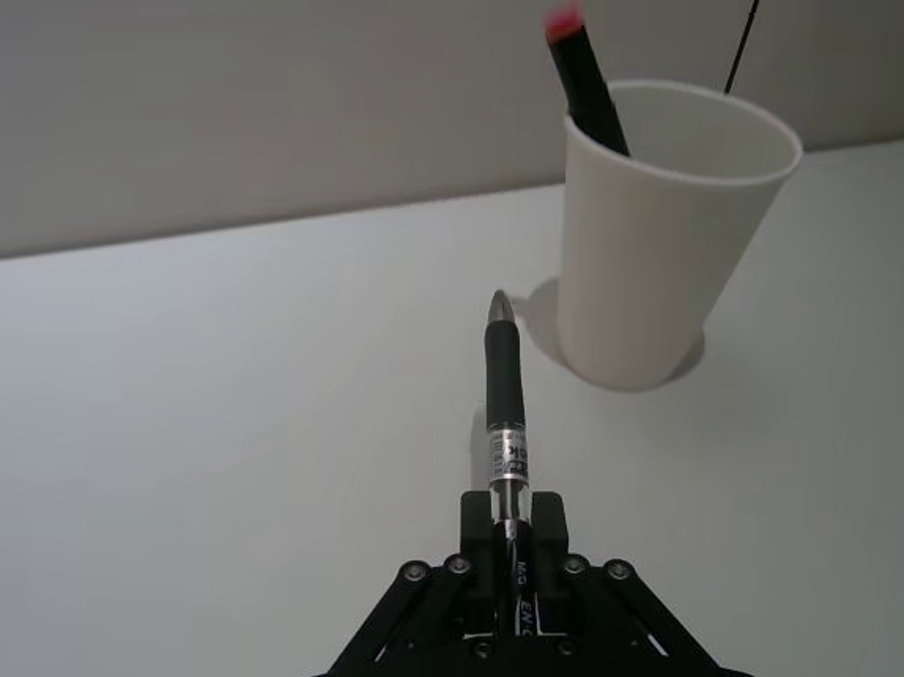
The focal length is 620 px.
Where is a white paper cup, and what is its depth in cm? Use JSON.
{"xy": [659, 224], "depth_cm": 21.9}
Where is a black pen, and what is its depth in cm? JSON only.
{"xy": [506, 402], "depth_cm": 18.9}
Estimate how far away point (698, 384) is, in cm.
29.8
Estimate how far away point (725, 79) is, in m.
0.44
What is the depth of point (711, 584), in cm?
22.3
